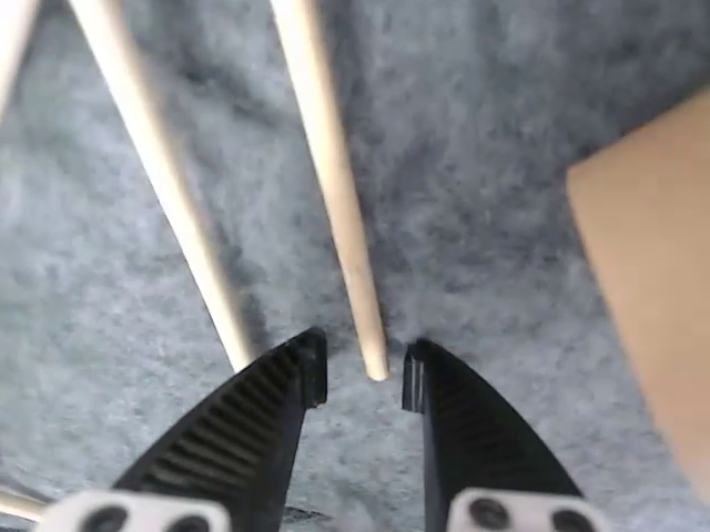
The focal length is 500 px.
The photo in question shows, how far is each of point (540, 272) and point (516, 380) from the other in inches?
1.37

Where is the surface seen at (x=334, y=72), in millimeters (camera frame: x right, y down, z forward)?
(-5, -31, 80)

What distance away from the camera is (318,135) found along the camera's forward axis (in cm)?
8.4

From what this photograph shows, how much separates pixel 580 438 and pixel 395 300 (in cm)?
7.3

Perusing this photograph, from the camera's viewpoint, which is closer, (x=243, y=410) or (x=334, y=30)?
(x=334, y=30)

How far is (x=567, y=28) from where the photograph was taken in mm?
76

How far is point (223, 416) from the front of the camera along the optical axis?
95 millimetres

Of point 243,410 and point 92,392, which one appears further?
point 92,392

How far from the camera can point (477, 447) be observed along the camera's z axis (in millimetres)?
89

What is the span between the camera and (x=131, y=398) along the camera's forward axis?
13.4 centimetres

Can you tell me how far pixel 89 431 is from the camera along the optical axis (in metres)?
0.144

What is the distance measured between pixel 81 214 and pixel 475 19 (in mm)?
80

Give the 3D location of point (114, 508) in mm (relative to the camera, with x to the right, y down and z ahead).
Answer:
(-36, 35, 72)

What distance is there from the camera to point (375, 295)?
0.109 m

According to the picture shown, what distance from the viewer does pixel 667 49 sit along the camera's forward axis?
77mm

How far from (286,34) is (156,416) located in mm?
108

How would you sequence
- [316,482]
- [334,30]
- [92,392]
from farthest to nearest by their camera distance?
[316,482]
[92,392]
[334,30]

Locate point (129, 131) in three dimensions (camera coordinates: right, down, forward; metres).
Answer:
(-0.041, -0.023, 0.087)

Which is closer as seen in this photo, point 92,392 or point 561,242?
point 561,242

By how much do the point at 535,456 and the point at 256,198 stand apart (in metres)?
0.068

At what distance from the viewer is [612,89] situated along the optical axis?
3.20 inches

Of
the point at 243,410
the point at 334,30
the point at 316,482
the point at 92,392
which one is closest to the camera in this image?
the point at 334,30
